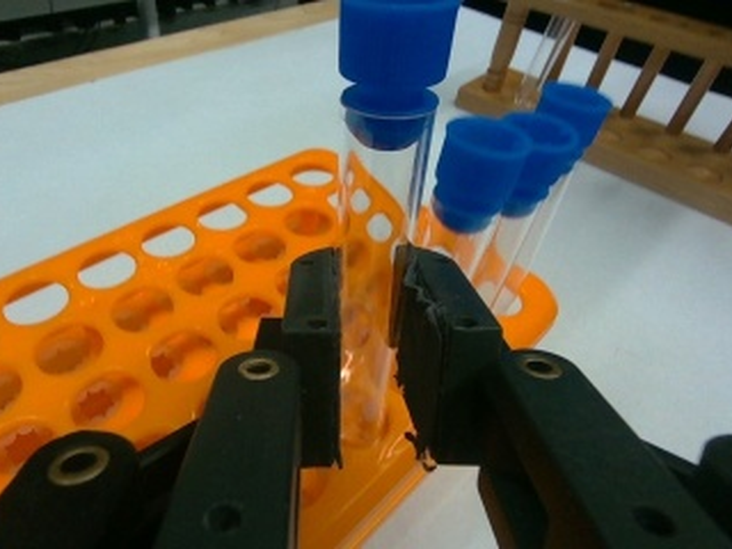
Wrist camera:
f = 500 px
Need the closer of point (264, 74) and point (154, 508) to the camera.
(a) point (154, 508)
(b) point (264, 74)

(a)

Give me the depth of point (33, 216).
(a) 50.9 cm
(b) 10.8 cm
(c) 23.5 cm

(c)

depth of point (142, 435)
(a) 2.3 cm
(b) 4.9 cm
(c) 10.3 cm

(c)

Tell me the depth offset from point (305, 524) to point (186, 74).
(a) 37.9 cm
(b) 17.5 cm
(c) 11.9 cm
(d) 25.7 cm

(d)

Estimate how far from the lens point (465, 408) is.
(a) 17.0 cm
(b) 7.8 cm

(b)

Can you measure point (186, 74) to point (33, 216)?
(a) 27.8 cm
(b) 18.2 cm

(b)

